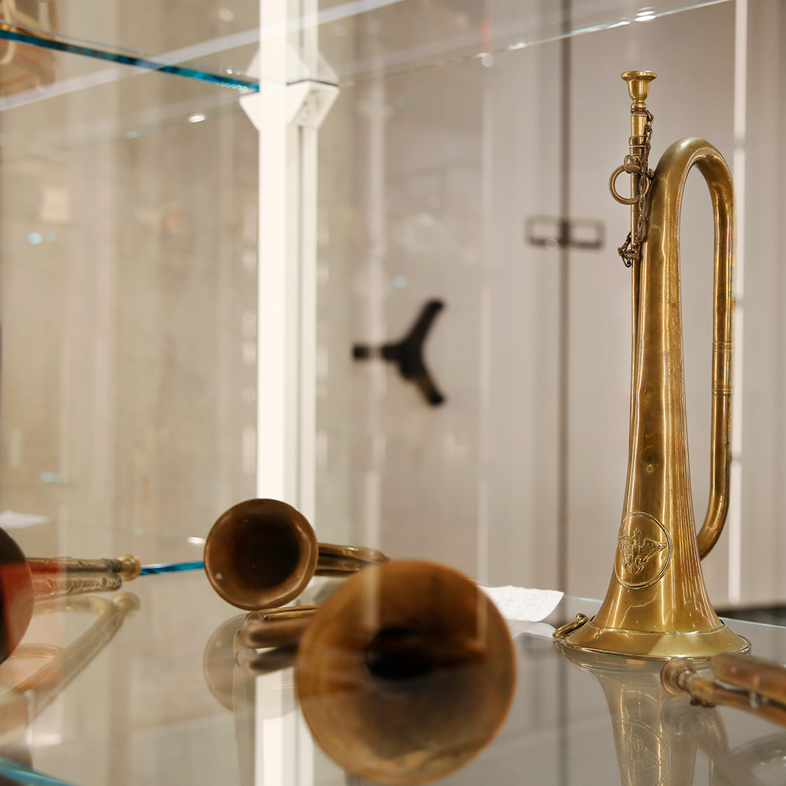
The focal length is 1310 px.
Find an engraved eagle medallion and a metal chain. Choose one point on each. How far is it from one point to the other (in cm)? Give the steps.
Engraved eagle medallion: at (642, 550), depth ≈ 81.0 cm
Metal chain: at (642, 196), depth ≈ 81.2 cm
Gap in the image plane ≈ 21.9 cm
Depth gap = 81.2 - 81.0 = 0.2 cm
Total distance = √(gap in the image plane² + depth gap²) = √(21.9² + 0.2²) = 21.9 cm
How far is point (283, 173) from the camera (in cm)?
109.1
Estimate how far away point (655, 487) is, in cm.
81.1
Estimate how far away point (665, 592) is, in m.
0.800
